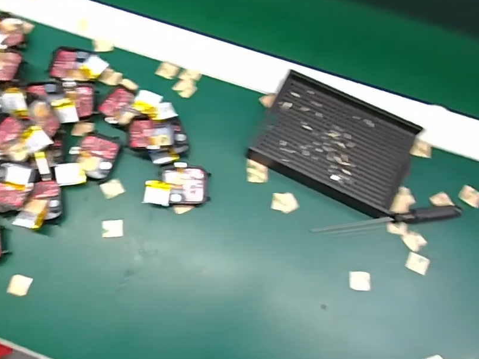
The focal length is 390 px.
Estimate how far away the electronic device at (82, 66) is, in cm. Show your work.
Endpoints: (51, 61), (106, 69)
True size ≈ 5.5 cm
Size in pixels = √((106 - 51)² + (69 - 61)²) = 56 px
Depth = focal length × true size / size in pixels = 390 × 5.5 / 56 = 38.3 cm
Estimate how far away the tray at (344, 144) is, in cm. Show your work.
Endpoints: (265, 114), (405, 176)
True size ≈ 14.2 cm
Size in pixels = √((405 - 265)² + (176 - 114)²) = 153 px
Depth = focal length × true size / size in pixels = 390 × 14.2 / 153 = 36.2 cm
